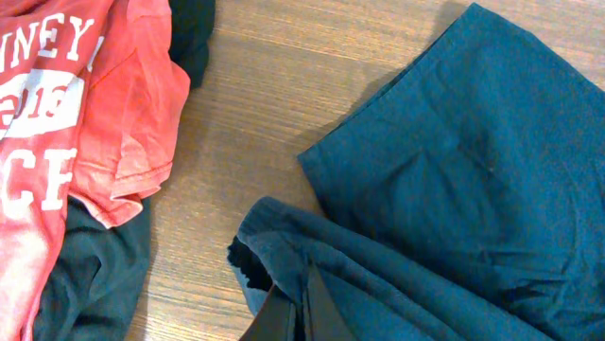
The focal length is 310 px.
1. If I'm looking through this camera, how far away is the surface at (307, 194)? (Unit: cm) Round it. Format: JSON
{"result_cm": 29}
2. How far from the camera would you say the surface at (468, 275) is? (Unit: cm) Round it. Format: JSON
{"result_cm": 27}
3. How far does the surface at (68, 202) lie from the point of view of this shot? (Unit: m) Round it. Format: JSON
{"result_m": 0.26}
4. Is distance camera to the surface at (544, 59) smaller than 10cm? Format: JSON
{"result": false}
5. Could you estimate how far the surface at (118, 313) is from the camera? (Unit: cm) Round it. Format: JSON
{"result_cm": 25}
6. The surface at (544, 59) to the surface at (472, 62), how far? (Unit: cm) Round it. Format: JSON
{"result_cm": 7}
